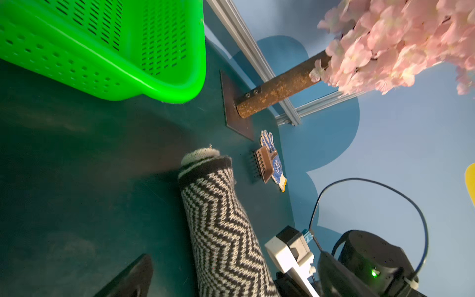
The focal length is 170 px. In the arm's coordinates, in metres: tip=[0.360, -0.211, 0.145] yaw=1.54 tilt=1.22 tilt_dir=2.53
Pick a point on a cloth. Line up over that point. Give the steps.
Cloth: pixel (233, 272)
Going straight down, the gripper lands at: (122, 246)
Offset right in the image ≈ 0.077 m
Offset up in the image ≈ -0.024 m
Image right, in the arm's axes = (cos(yaw), sin(yaw)) = (cos(1.54), sin(1.54)) = (0.031, 1.000)
Image up, in the arm's axes = (-sin(yaw), cos(yaw)) = (-1.000, 0.031)
Move = offset right · image right + offset up · image up = 0.077 · (0.031, 1.000) + (-0.024) · (-1.000, 0.031) = (0.026, 0.076) m
New position = tip + move = (0.360, -0.211) + (0.026, 0.076) = (0.386, -0.135) m
Length of the move = √(0.026² + 0.076²) = 0.080 m
Already lined up (within 0.02 m)? 0.080 ≥ 0.02, so no
